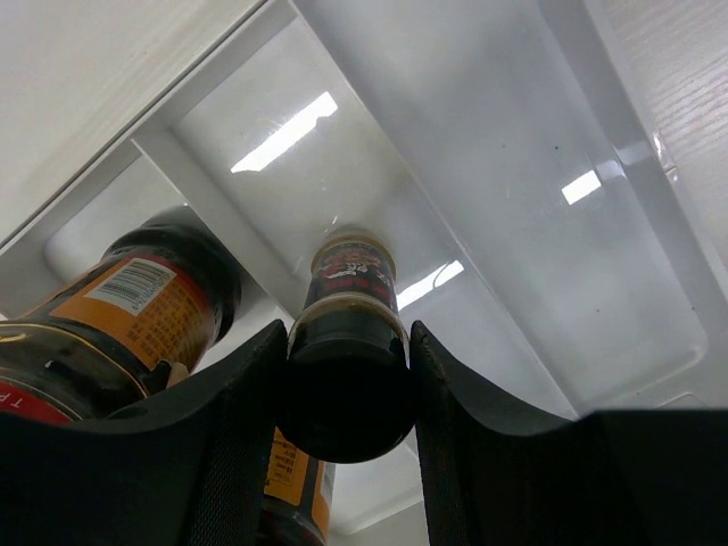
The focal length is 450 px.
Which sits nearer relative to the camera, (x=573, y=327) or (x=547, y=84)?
(x=547, y=84)

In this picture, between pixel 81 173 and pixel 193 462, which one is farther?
pixel 81 173

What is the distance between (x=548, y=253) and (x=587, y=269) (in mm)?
22

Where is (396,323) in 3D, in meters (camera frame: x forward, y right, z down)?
(0.146, 0.011, 0.015)

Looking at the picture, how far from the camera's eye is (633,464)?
32 mm

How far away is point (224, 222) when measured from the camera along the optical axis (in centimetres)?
21.3

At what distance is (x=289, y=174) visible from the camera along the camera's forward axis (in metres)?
0.208

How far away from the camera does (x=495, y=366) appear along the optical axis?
0.808ft

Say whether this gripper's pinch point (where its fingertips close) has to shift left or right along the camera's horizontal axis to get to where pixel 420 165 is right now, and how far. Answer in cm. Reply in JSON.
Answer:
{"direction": "right", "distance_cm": 3.2}

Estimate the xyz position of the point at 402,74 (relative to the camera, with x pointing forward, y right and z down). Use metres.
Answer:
(0.190, 0.016, -0.086)

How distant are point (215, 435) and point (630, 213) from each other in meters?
0.210

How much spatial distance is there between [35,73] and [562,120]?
234 mm

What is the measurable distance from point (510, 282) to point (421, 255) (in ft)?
0.157

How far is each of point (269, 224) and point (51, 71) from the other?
116 millimetres

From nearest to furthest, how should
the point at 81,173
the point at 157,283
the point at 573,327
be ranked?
1. the point at 157,283
2. the point at 81,173
3. the point at 573,327

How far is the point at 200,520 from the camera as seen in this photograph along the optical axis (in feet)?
0.245

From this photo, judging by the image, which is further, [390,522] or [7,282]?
[390,522]

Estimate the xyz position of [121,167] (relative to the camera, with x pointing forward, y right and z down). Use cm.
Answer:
(21.0, -11.5, -5.2)

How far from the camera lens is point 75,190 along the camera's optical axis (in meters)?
0.215

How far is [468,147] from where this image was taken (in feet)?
0.658

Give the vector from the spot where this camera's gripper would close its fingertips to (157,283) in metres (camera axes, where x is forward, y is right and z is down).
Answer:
(0.019, -0.072, -0.014)

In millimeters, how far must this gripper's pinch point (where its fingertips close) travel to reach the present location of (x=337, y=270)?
33

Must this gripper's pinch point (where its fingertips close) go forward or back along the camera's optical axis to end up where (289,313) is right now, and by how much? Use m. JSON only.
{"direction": "forward", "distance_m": 0.075}

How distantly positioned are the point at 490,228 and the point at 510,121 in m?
0.049

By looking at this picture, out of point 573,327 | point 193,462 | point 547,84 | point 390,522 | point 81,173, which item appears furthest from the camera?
point 390,522

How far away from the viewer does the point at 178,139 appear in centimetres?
20.3

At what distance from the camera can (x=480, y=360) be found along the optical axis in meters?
0.245
